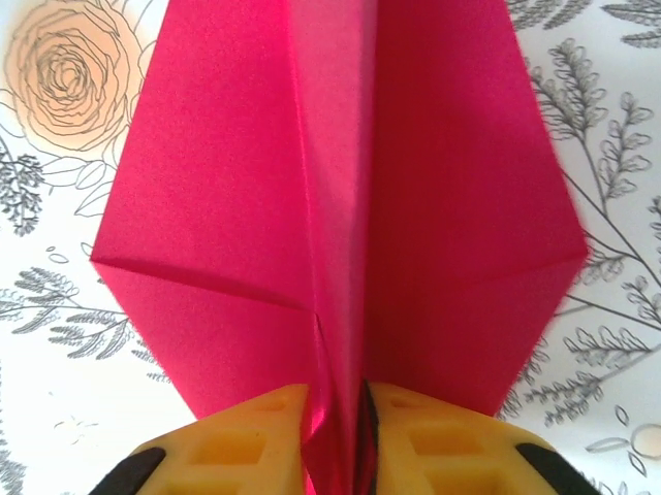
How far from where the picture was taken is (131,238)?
0.323 ft

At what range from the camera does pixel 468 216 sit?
9.0cm

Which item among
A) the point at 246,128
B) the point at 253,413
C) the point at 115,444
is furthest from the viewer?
the point at 115,444

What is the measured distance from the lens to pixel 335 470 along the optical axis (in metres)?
0.089

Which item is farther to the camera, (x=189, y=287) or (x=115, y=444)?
(x=115, y=444)

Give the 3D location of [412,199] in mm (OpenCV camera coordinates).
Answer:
(18, -11, 90)

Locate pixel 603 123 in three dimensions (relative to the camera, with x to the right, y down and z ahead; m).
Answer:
(0.060, -0.028, 0.089)

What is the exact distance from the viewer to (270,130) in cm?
9.4

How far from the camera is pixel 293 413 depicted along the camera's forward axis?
74mm

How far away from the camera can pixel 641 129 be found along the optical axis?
0.287 feet

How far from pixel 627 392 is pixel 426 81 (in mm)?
87

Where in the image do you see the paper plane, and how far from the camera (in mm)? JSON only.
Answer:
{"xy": [341, 206], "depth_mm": 89}

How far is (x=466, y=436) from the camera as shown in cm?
6.9

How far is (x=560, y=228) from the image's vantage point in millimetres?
89

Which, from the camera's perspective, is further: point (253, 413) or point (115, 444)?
point (115, 444)

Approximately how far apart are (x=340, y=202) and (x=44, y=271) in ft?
0.296

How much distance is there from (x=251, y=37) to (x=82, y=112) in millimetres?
52

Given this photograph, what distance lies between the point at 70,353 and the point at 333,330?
3.23 inches
